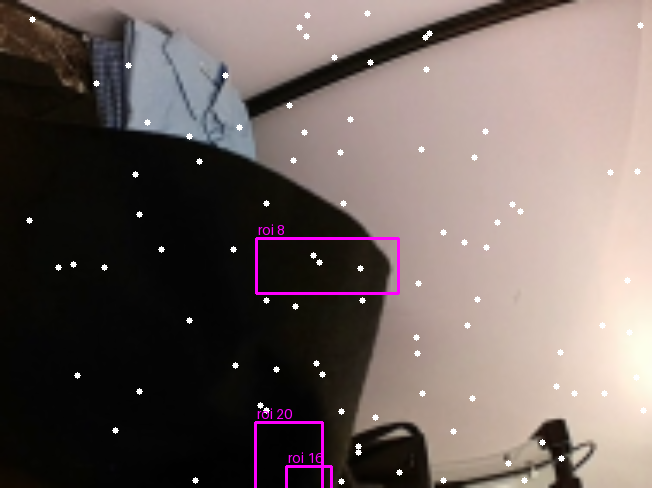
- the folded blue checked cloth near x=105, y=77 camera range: 16 in
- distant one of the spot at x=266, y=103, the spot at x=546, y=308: the spot at x=266, y=103
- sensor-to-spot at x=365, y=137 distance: 31 in
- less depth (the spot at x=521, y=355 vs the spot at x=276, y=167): the spot at x=521, y=355
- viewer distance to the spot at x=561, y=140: 27 in
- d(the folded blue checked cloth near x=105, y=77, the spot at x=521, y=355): 30 in
